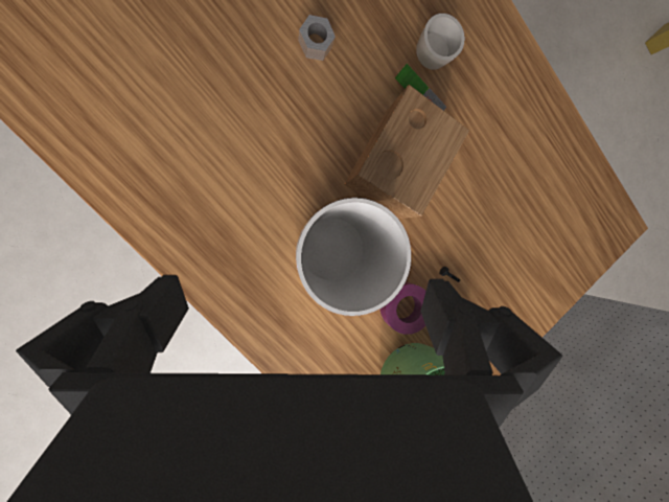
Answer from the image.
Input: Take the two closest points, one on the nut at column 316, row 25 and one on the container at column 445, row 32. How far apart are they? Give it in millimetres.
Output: approximately 95 millimeters
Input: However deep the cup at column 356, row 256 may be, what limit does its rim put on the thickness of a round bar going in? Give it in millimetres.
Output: approximately 85 millimeters
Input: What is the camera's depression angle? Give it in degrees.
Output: approximately 79°
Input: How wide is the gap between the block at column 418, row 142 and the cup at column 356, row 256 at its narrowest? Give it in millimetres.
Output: approximately 27 millimeters
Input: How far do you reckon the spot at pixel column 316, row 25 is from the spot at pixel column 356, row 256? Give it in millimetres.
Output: approximately 245 millimeters
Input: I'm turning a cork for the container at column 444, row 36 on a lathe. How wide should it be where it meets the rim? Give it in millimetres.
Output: approximately 40 millimeters
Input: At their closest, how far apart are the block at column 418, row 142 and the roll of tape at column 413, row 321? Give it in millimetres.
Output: approximately 76 millimeters
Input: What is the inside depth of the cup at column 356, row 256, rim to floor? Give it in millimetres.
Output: approximately 101 millimeters
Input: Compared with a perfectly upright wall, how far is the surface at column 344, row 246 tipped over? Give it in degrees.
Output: approximately 90°
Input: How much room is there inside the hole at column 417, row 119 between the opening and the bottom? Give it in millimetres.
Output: approximately 4 millimeters
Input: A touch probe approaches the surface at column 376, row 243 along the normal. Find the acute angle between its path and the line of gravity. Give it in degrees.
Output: approximately 85°
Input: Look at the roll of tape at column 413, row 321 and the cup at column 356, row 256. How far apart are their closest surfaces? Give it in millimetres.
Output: approximately 42 millimeters
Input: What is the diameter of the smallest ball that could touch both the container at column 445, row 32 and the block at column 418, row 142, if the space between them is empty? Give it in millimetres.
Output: approximately 65 millimeters
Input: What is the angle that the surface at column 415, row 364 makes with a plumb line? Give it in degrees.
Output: approximately 3°
